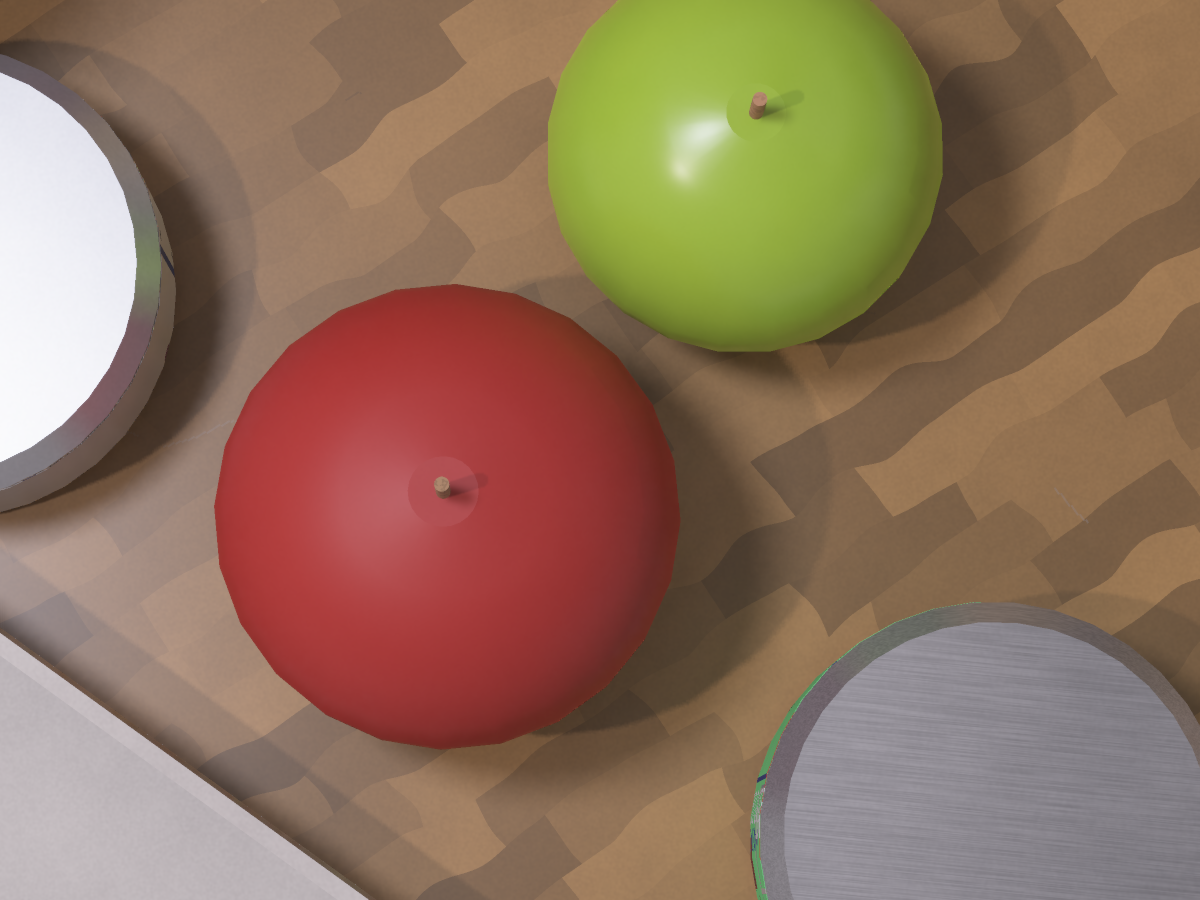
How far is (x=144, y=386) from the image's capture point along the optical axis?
63.8cm

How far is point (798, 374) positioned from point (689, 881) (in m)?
0.099

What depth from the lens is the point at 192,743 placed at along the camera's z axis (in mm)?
646

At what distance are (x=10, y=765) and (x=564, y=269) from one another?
0.462 ft

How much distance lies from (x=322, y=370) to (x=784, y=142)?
0.089 meters

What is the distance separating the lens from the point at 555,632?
584mm

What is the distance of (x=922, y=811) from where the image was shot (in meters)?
0.612

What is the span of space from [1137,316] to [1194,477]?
3.3 cm

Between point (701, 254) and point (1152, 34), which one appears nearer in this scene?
point (701, 254)

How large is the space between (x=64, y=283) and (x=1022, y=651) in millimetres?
185

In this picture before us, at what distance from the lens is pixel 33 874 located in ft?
2.095

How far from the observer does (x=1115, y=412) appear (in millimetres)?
658

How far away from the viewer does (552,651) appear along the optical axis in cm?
58.5

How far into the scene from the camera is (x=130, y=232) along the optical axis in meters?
0.622

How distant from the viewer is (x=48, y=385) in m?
0.618

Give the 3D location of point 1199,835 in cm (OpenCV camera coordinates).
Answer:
(10.7, 6.9, 61.2)

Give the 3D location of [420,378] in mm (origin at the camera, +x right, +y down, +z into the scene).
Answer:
(-31, -12, 582)

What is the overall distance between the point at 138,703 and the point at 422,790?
5.6cm

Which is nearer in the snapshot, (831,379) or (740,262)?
(740,262)

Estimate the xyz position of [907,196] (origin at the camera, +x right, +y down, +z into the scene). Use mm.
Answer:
(55, -45, 608)

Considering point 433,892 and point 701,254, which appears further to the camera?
point 433,892
